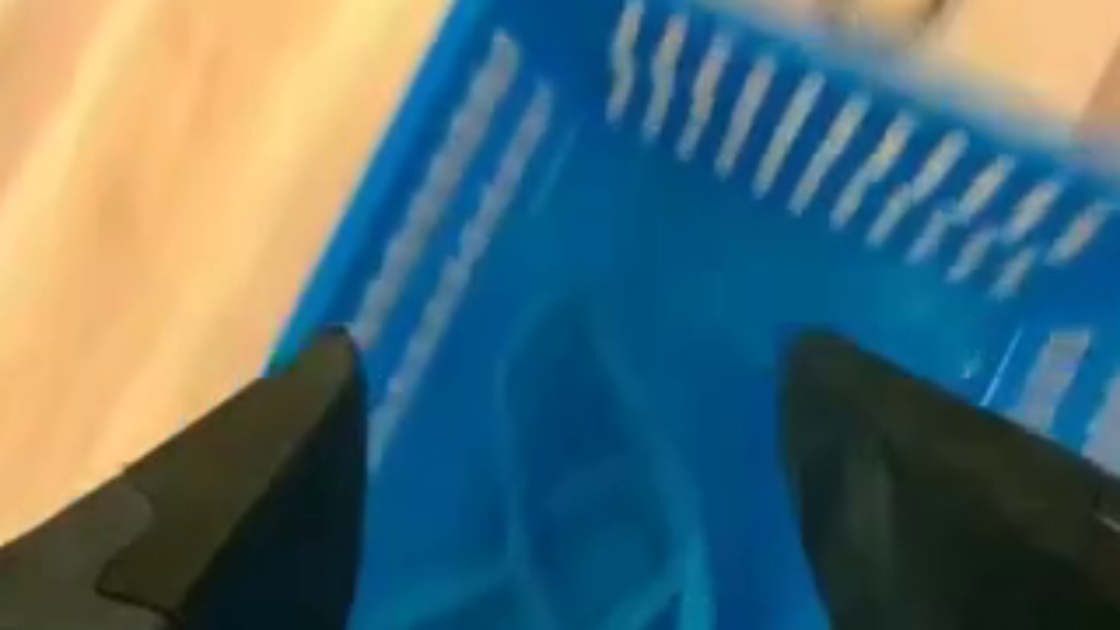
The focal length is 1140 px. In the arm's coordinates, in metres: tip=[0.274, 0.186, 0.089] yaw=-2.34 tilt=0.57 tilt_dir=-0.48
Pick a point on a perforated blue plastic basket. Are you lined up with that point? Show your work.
Perforated blue plastic basket: at (680, 180)
Going straight down, the gripper lands at: (633, 386)
Offset right in the image: about 0.010 m
Offset up in the image: about 0.036 m
Image right, in the arm's axes = (cos(yaw), sin(yaw)) = (cos(-2.34), sin(-2.34)) = (-0.696, -0.718)
Image up, in the arm's axes = (-sin(yaw), cos(yaw)) = (0.718, -0.696)
Move = offset right * image right + offset up * image up = 0.010 * (-0.696, -0.718) + 0.036 * (0.718, -0.696) = (0.019, -0.032) m
Target = tip + move = (0.274, 0.186) + (0.019, -0.032) = (0.293, 0.154) m
Length of the move = sqrt(0.019^2 + (-0.032)^2) = 0.037 m
Lined up (within 0.02 m)? 0.037 >= 0.02, so no
